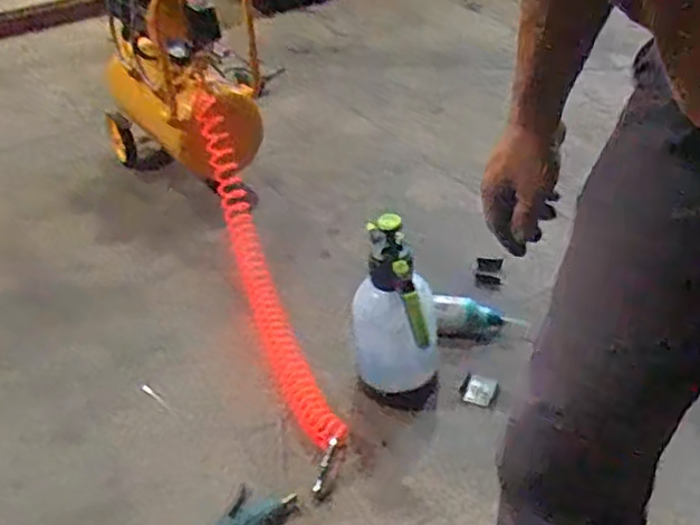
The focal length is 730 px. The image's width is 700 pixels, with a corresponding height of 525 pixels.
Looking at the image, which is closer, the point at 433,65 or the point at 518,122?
the point at 518,122

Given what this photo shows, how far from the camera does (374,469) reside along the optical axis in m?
1.147

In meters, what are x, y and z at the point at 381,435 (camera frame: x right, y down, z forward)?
(0.052, 0.284, 1.199)

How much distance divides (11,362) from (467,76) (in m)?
1.644

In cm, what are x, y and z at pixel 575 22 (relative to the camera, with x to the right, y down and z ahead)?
(18.3, -19.4, 58.6)

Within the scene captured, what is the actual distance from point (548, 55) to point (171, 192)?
4.646ft

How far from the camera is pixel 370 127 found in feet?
7.399

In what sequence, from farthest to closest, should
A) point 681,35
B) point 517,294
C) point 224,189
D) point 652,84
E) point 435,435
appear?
point 224,189 > point 517,294 > point 435,435 > point 652,84 > point 681,35

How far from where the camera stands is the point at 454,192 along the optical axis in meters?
2.138

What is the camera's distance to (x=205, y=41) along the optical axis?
1.694 m

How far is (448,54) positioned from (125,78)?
1093 millimetres

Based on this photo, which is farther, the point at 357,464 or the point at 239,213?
the point at 239,213

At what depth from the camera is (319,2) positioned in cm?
259.1

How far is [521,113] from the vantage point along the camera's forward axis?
0.604 meters

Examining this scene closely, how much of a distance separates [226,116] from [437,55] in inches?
42.10

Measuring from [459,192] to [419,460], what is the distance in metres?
1.140

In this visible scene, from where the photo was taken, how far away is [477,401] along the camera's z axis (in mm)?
1233

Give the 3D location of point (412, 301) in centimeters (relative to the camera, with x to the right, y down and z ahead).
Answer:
(9.4, 5.8, 109.6)

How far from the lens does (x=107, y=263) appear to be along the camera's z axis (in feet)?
5.932

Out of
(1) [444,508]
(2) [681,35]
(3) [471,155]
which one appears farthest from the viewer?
(3) [471,155]

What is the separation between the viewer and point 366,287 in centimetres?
117.7

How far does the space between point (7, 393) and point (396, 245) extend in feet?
2.888

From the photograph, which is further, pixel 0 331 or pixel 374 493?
pixel 0 331
